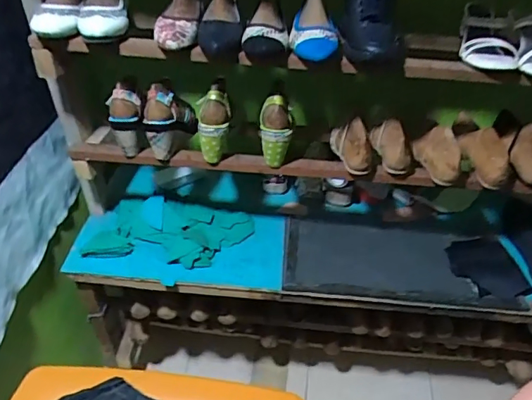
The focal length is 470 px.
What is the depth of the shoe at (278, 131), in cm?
95.0
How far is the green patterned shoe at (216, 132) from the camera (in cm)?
93.6
